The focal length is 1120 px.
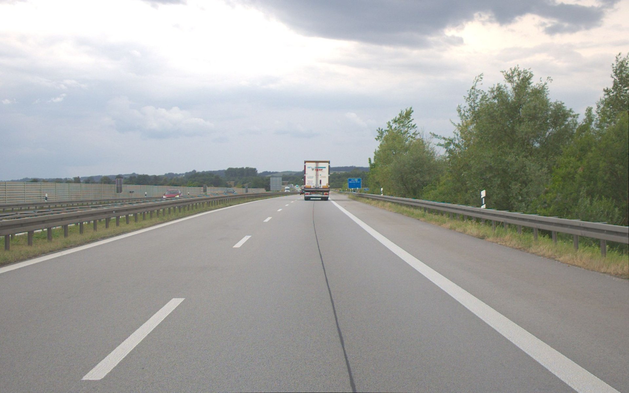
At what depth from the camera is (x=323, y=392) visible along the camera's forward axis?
8099mm

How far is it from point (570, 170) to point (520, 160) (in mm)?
7541

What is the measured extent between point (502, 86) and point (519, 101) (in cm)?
95

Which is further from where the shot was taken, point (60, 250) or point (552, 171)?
point (552, 171)

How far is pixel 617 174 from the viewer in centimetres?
3598

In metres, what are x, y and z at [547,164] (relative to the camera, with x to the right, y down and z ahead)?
(9.05, -1.09, 43.18)

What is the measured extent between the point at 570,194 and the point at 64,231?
20728 millimetres

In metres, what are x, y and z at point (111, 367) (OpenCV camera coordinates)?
(-1.64, 1.42, 9.16)

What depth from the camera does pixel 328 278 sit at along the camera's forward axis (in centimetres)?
1774

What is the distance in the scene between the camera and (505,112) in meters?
45.9

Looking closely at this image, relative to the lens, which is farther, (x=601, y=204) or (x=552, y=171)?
(x=552, y=171)

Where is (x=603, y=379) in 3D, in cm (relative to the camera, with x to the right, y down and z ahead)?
(227, 145, 876)

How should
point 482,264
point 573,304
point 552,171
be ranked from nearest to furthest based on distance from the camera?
point 573,304 → point 482,264 → point 552,171

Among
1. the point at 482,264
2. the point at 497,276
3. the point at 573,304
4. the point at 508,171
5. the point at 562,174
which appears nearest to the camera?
the point at 573,304

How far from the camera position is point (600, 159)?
123ft

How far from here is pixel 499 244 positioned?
27071 mm

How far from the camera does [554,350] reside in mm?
10240

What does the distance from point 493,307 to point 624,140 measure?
1009 inches

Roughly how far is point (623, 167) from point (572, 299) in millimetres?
25012

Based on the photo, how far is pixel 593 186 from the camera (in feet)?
120

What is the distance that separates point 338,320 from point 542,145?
35283mm

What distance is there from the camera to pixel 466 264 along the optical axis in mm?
20999
